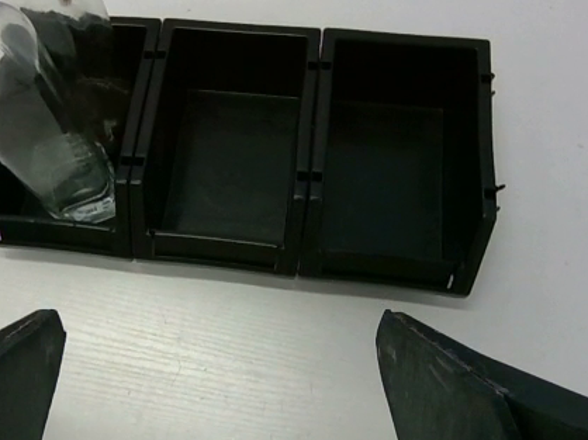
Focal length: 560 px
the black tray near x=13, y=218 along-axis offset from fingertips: 20.4 centimetres
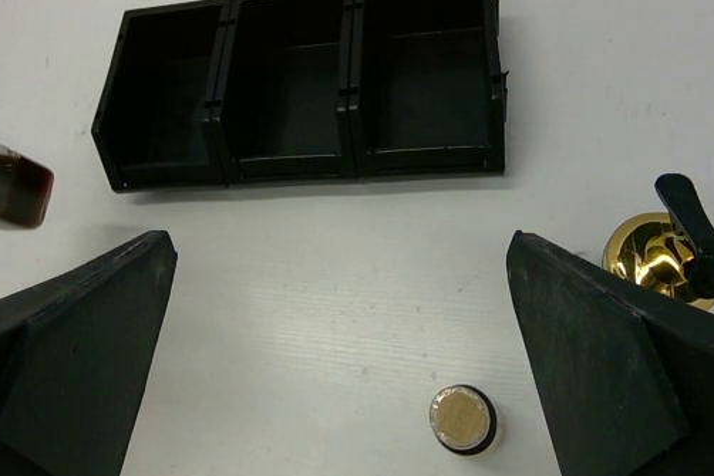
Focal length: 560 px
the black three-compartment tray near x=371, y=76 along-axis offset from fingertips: 31.2 centimetres
